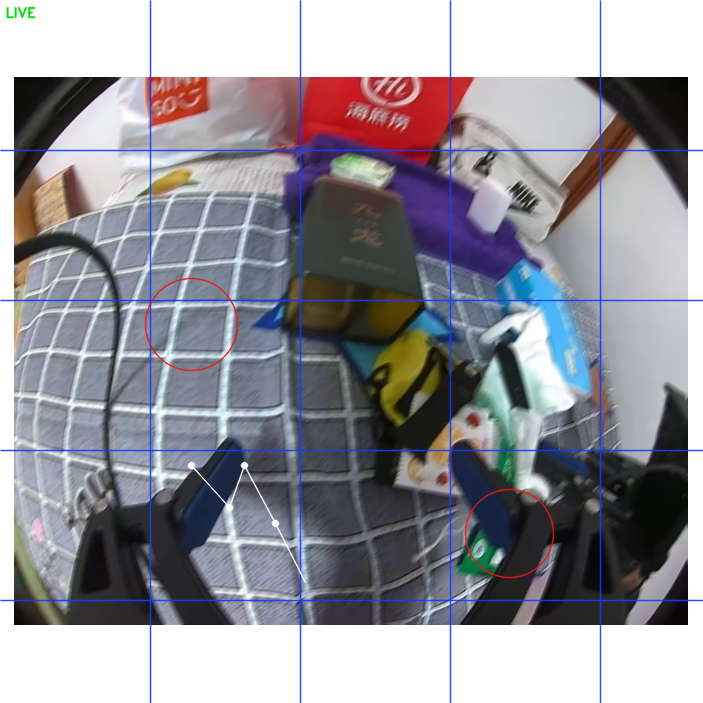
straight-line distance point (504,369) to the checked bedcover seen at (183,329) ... 22.8cm
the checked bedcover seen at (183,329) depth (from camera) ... 15.2cm
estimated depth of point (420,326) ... 20.9cm
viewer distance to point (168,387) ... 13.5cm
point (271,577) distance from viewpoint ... 11.1cm
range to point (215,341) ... 15.6cm
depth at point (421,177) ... 32.3cm
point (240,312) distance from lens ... 16.9cm
